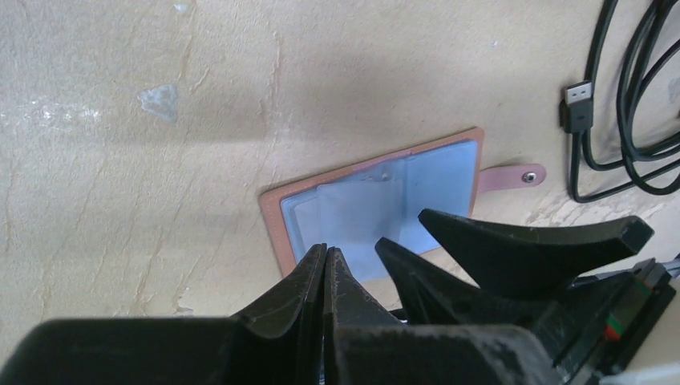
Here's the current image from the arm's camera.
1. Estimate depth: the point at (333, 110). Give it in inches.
Around 7.6 in.
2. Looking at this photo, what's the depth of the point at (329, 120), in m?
The camera is 0.195 m from the point at (329, 120).
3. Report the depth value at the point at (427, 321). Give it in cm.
Around 19.3 cm.
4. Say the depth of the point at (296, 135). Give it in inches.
7.6 in or so.
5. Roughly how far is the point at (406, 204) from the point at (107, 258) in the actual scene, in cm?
~18.6 cm
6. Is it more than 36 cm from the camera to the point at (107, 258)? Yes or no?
no
